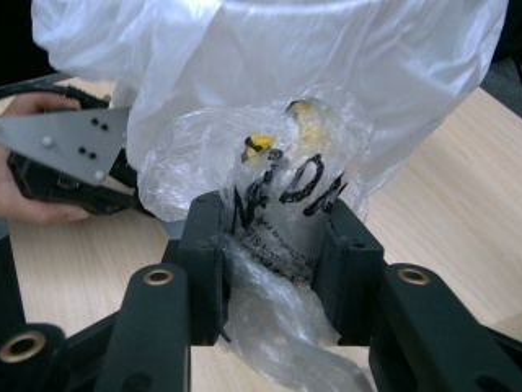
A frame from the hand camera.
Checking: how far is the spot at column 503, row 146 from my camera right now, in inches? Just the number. 17.5
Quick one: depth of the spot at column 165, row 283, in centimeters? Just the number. 6.8
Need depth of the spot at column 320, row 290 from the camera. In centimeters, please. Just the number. 9.1
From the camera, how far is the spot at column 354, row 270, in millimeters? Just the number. 78
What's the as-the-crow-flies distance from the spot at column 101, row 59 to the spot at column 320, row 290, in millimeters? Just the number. 150
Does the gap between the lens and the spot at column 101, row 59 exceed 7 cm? Yes
